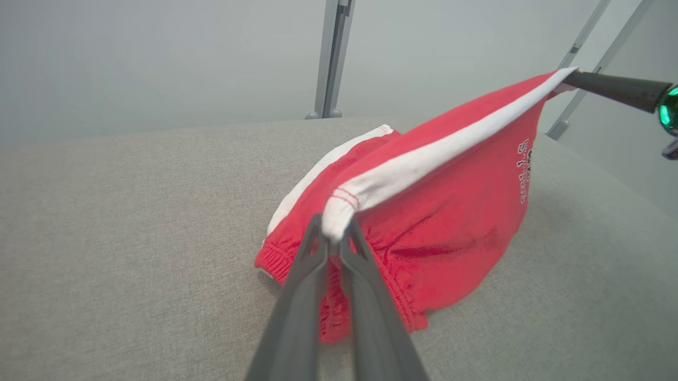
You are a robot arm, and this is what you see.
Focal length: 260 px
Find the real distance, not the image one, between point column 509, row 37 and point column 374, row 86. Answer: Around 49.7 centimetres.
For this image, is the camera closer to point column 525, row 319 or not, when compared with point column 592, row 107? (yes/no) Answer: Yes.
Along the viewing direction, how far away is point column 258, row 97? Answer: Around 62.5 centimetres.
